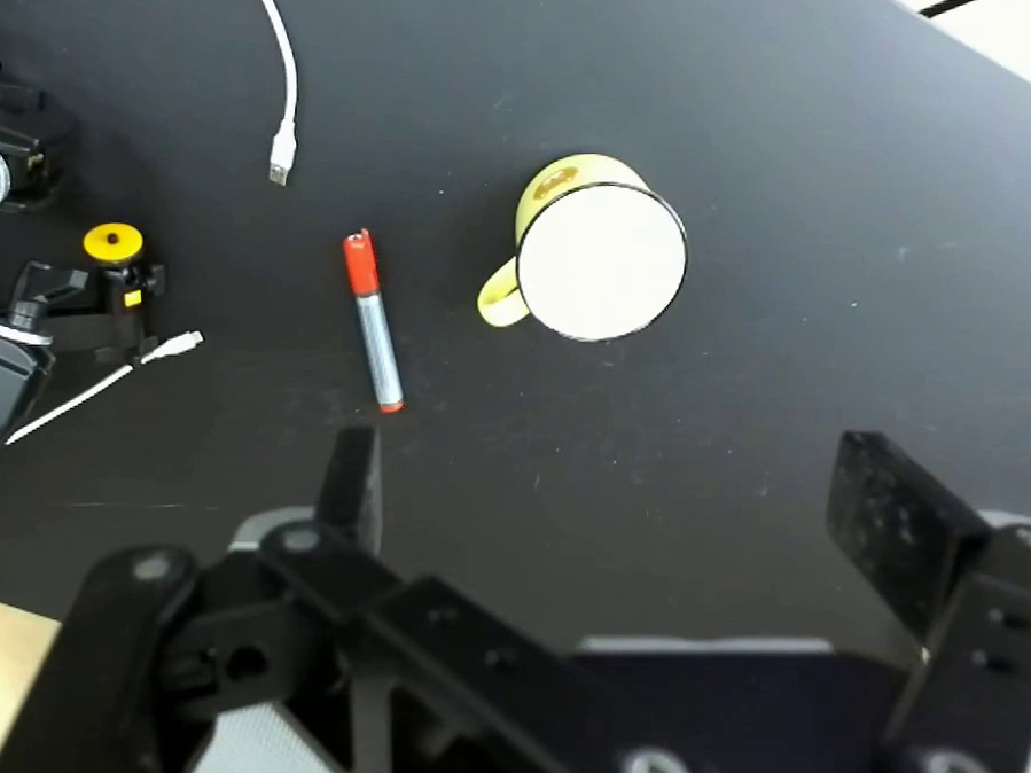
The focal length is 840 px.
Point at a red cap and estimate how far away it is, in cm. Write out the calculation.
Position in the image: (359, 241)
Edges: (354, 233), (367, 294)
Size in pixels = √((367 − 354)² + (294 − 233)²) = 62 px
True size ≈ 4.0 cm
Depth = focal length × true size ÷ size in pixels = 840 × 4.0 ÷ 62 = 54.2 cm
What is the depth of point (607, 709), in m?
0.076
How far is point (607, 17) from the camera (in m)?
0.491
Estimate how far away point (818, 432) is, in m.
0.629
